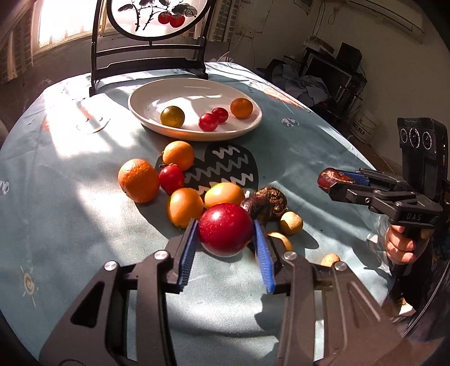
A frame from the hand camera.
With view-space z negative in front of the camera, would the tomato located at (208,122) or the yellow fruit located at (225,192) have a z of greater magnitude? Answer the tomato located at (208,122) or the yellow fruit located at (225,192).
the tomato
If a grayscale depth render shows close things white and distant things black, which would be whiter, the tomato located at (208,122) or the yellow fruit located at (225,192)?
the yellow fruit
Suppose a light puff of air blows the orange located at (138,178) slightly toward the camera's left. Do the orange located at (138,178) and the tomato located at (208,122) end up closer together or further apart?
further apart
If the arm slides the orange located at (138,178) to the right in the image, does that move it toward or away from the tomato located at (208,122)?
toward
